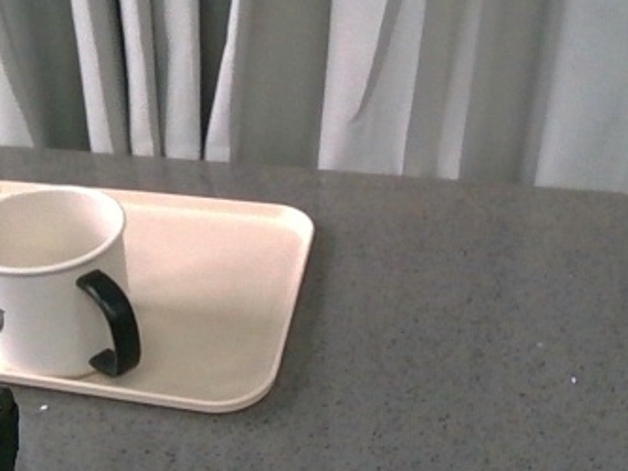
the surface at 168,253 z-depth (millimetres): 562
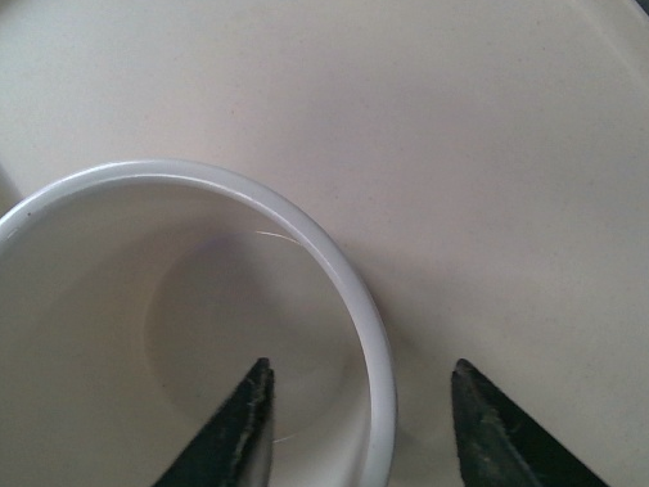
the surface at 64,225 z-depth (millimetres): 110
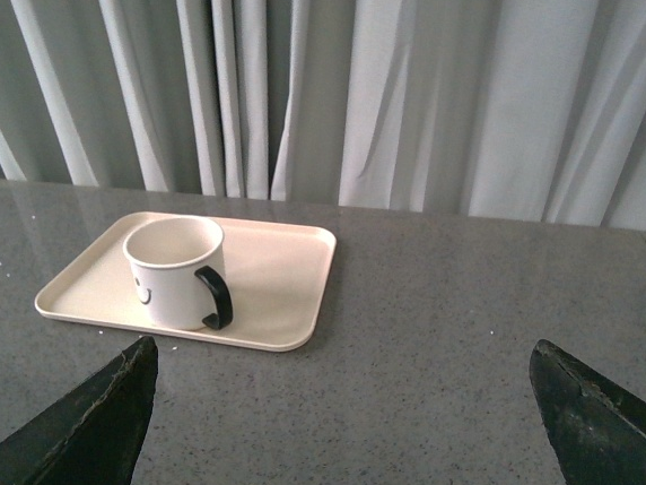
the surface at 38,189 z-depth (millimetres): 740
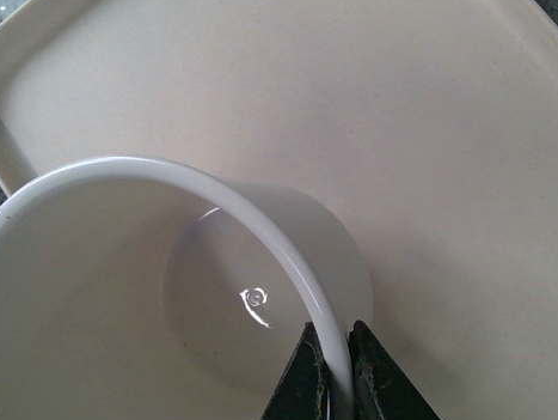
the surface at 115,139 z-depth (millimetres): 214
